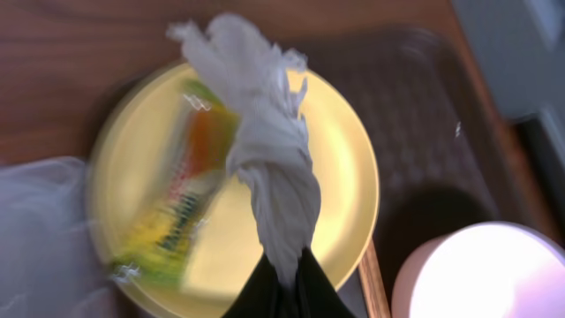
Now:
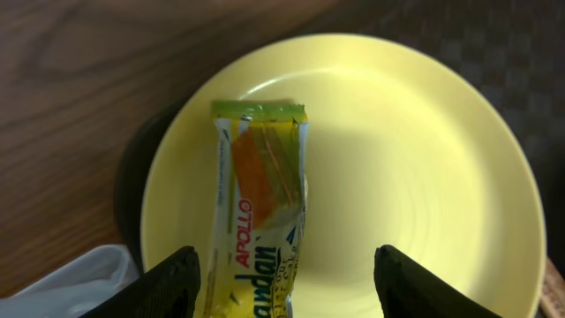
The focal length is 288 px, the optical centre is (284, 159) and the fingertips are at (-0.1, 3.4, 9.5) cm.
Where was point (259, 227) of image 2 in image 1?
[191, 178]
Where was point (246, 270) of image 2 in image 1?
[171, 205]
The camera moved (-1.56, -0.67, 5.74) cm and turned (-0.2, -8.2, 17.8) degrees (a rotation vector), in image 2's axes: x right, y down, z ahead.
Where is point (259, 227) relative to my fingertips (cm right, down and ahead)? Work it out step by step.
Match in image 1: (191, 178)
Lens distortion: small
With the camera's turn undone = (191, 178) rotated by (0.2, 8.2, -17.8) degrees = (244, 197)
Parallax in y = 197 - 227 = -30 px
Pixels from centre = 197 - 159 = 38 px
Depth = (focal length * move down - pixels from centre * move ahead) / parallax = (288 * (-0.67) - 38 * 5.74) / (-30) = (-192.96 - 218.12) / (-30) = -411.08 / (-30) = 13.7 cm
Right of the camera = (x - centre x) * depth / focal length = (259 - 284) * 13.7 / 288 = -1.2 cm
Down from the camera = (y - centre y) * depth / focal length = (227 - 159) * 13.7 / 288 = 3.2 cm
Offset = (right, down, depth) - fingertips = (-1.2, 3.2, 13.7) - (-0.1, 3.4, 9.5) = (-1.1, -0.2, 4.2) cm
If I closed now, would that point be between the fingertips? no
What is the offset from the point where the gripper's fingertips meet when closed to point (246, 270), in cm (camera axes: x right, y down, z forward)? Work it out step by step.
Match in image 1: (171, 205)
Lens distortion: small
With the camera's turn undone = (171, 205) rotated by (0.2, 8.2, -17.8) degrees = (234, 227)
Parallax in y = 227 - 270 = -43 px
Pixels from centre = 227 - 159 = 68 px
Depth = (focal length * move down - pixels from centre * move ahead) / parallax = (288 * (-0.67) - 68 * 5.74) / (-43) = (-192.96 - 390.32) / (-43) = -583.28 / (-43) = 13.6 cm
Right of the camera = (x - centre x) * depth / focal length = (246 - 284) * 13.6 / 288 = -1.8 cm
Down from the camera = (y - centre y) * depth / focal length = (270 - 159) * 13.6 / 288 = 5.2 cm
Offset = (right, down, depth) - fingertips = (-1.8, 5.2, 13.6) - (-0.1, 3.4, 9.5) = (-1.7, 1.8, 4.1) cm
If I closed now, would that point be between the fingertips? no
